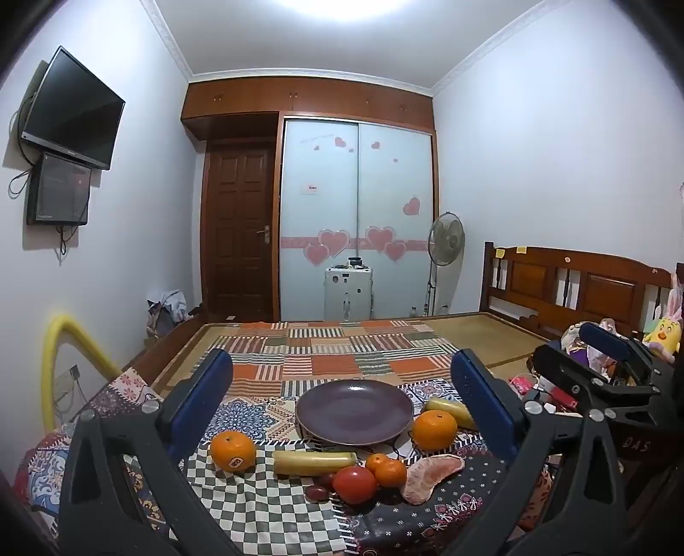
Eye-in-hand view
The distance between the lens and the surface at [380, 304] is 8.0 feet.
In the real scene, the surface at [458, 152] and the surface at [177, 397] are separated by 8.2 feet, point to point.
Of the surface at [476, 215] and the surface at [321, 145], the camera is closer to the surface at [476, 215].
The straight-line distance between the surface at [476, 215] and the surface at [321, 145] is 4.9 feet.
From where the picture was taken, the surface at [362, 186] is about 7.6 feet away.
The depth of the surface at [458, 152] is 6.6 feet.
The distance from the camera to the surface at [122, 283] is 4.1 feet.
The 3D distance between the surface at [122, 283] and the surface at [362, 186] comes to 6.9 feet.
